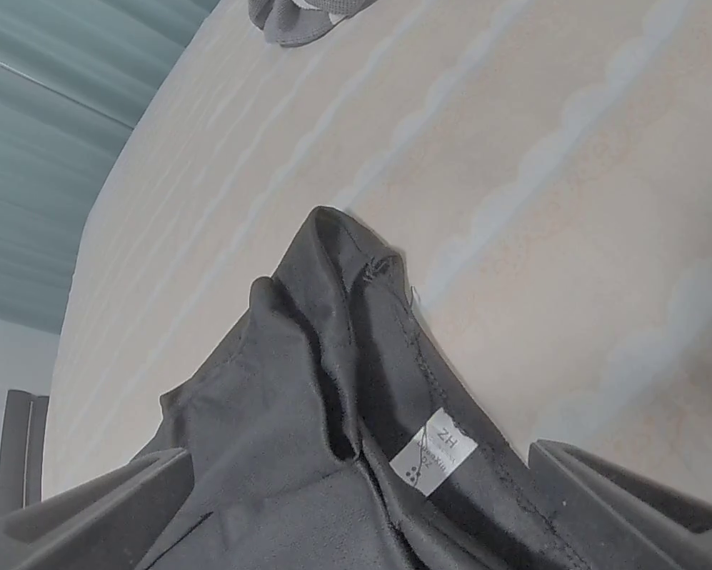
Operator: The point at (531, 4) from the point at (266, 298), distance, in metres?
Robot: 0.209 metres
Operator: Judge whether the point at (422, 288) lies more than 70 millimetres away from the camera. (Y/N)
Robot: Y
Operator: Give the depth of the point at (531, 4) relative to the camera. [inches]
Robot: 5.9 inches
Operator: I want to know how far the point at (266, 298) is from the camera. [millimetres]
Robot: 194 millimetres
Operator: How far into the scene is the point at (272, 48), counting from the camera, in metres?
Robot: 0.368 metres
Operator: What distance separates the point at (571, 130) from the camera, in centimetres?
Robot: 12.5 centimetres
